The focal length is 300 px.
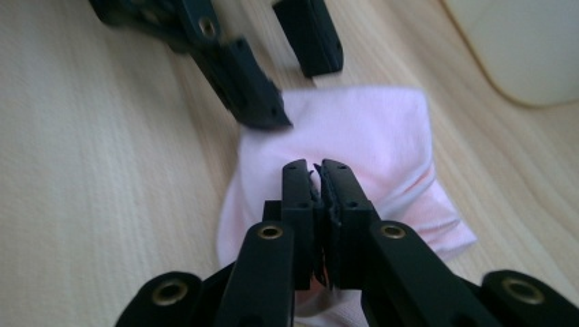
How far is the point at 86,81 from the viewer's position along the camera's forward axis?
138 millimetres

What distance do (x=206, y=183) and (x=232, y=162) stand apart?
0.048 ft

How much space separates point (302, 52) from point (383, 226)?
0.107 meters

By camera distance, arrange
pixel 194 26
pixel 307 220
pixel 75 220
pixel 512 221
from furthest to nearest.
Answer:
pixel 512 221 → pixel 75 220 → pixel 194 26 → pixel 307 220

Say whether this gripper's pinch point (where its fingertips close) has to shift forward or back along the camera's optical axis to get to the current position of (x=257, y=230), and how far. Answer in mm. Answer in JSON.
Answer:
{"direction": "back", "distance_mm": 50}

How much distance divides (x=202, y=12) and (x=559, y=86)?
17.4 cm

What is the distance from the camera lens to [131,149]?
0.129 meters

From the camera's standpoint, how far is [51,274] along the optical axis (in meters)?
0.107

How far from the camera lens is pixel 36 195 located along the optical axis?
116 millimetres

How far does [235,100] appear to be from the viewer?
0.392ft

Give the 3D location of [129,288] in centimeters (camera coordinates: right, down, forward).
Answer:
(-5.9, 4.6, 10.9)

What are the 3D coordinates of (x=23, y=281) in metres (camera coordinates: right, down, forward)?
(-0.094, 0.042, 0.105)

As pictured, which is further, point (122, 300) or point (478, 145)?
point (478, 145)

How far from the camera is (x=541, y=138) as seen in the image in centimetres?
16.3

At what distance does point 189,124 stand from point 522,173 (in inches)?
6.69

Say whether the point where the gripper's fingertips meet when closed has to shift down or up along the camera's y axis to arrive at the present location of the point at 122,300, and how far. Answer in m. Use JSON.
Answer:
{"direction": "down", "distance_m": 0.042}

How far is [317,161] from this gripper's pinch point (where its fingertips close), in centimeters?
1.0

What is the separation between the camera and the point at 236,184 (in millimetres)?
121

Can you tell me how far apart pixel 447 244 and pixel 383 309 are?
0.073m

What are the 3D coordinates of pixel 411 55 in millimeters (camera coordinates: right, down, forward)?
(72, -64, 173)

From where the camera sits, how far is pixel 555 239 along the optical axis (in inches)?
5.55

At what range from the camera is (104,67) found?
142mm

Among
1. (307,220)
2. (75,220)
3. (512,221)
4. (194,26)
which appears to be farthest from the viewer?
(512,221)

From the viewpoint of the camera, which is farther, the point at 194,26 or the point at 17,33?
the point at 17,33

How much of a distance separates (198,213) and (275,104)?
5.5 cm

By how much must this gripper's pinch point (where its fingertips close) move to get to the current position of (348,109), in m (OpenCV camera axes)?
(0.016, -0.031, 0.013)
